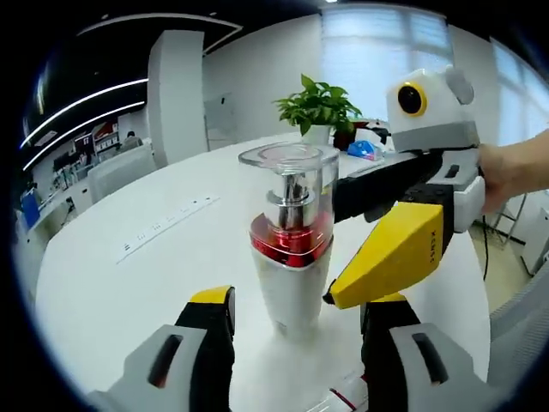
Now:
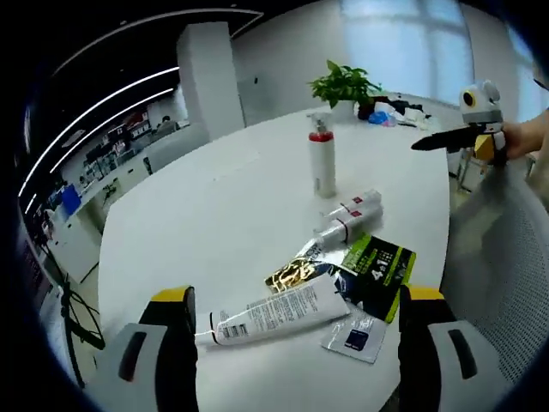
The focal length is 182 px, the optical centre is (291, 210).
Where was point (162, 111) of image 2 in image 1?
[133, 124]
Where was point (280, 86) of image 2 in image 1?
[248, 108]
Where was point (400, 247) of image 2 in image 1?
out of view
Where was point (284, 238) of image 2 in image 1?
out of view
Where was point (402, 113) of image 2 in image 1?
[384, 143]
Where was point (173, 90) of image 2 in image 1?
[144, 104]
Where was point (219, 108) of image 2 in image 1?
[181, 128]
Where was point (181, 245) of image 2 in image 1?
out of view
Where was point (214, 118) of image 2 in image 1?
[175, 139]
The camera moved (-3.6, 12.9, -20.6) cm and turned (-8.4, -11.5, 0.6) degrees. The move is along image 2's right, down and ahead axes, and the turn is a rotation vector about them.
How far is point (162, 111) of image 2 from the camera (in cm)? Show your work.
Match in image 1: (133, 124)
Lens distortion: too large to triangulate
Estimated depth: about 403.6 cm
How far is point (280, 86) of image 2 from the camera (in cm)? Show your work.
Match in image 1: (248, 108)
Lens distortion: too large to triangulate
Estimated depth: about 242.5 cm
